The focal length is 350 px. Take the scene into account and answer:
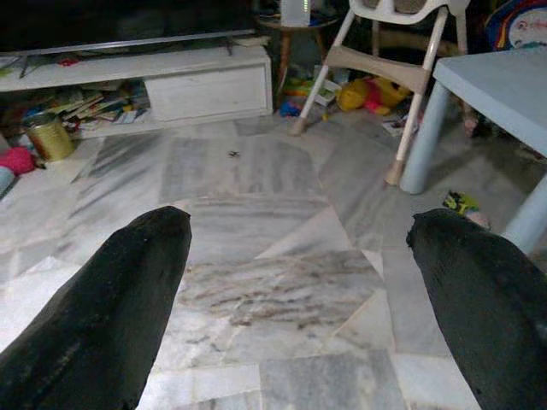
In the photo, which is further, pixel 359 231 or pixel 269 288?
pixel 359 231

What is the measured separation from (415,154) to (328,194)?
31.2 centimetres

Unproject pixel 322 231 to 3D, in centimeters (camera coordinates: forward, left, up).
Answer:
(109.5, -15.3, -9.1)

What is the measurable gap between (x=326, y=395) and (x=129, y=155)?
1.17m

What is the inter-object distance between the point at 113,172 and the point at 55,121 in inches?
12.46

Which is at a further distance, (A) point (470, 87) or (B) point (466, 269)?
(A) point (470, 87)

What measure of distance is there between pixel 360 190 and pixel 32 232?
1.10 m

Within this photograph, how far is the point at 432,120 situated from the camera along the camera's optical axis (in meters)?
1.05

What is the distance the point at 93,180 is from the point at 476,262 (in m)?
1.45

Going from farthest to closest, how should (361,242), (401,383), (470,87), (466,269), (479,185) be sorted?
(479,185) > (361,242) > (470,87) > (401,383) > (466,269)

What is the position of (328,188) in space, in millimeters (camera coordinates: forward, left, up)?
(1244, -195, 49)

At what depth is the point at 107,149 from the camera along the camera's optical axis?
1.48m

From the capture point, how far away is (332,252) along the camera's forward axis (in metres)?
1.03

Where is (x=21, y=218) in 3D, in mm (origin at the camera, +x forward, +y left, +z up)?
(1189, 862, -55)

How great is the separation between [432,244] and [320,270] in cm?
91.9

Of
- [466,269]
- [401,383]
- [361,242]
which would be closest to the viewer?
[466,269]

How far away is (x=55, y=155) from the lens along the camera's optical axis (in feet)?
4.65

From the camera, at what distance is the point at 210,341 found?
0.85 m

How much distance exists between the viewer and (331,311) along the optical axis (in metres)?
0.89

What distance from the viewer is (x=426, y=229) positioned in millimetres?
93

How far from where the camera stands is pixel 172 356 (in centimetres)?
82.1

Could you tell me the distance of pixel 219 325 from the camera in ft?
2.87

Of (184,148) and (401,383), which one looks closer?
(401,383)
